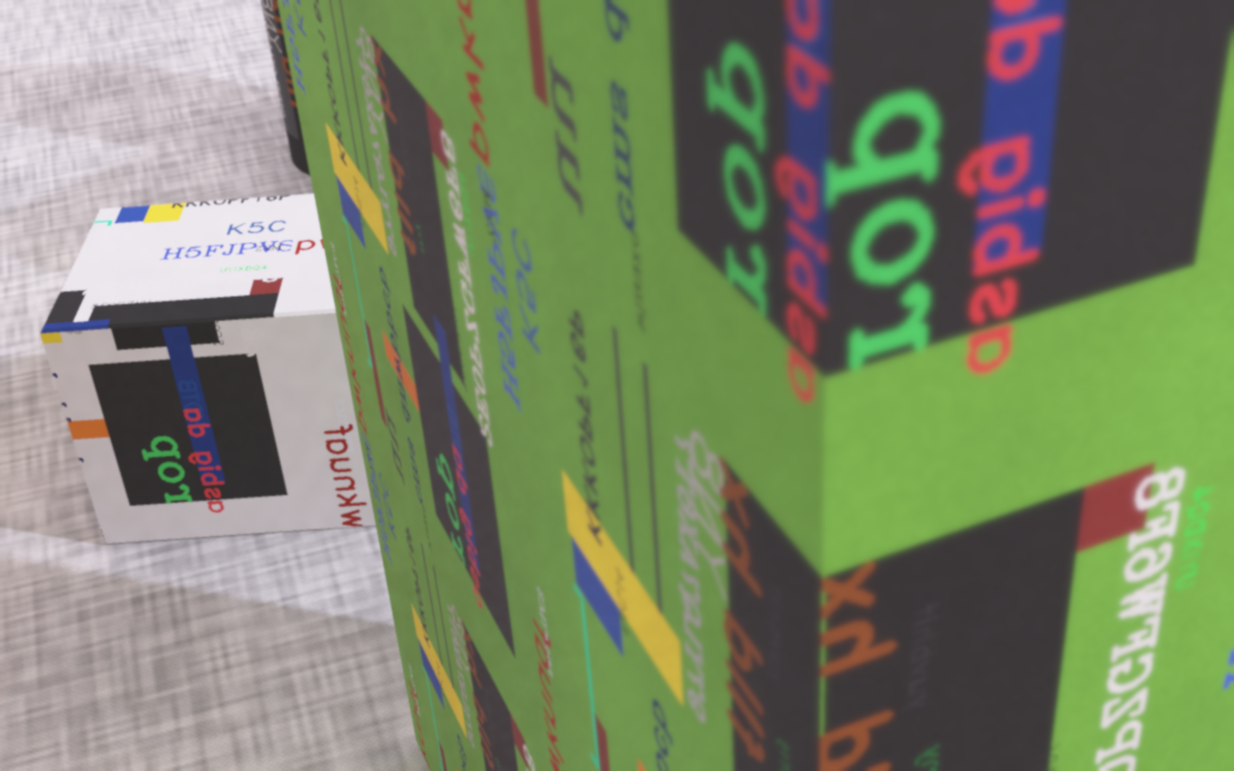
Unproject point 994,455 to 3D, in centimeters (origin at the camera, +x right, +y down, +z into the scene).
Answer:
(2.9, 0.5, 12.6)

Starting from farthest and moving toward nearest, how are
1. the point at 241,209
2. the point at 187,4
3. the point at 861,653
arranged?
the point at 187,4, the point at 241,209, the point at 861,653

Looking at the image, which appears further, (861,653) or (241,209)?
(241,209)

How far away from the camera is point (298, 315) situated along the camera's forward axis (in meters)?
0.419

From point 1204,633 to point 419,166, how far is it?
11.7 centimetres

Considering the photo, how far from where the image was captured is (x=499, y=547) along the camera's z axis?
0.236m

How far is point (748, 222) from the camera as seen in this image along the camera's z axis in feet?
0.394

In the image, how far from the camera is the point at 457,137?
19.4 cm

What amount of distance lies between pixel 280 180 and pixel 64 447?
0.583ft

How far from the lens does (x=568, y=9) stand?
0.144m

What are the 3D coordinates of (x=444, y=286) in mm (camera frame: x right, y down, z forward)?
(-24, -14, 223)

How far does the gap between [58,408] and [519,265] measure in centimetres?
37.6

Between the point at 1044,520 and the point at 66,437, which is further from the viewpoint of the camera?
the point at 66,437

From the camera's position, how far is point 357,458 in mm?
446

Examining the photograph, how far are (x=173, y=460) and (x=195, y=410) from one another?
0.061 ft

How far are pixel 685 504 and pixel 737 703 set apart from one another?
0.020 m

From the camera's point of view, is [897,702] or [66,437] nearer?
[897,702]

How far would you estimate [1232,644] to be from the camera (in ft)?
0.503

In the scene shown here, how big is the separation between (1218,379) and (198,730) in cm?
31.8

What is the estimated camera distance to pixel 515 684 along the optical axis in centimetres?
25.4

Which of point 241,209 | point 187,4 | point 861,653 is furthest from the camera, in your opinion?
point 187,4

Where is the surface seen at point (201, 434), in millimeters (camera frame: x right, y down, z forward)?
(-112, 13, 439)

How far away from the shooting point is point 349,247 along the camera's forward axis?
0.938ft
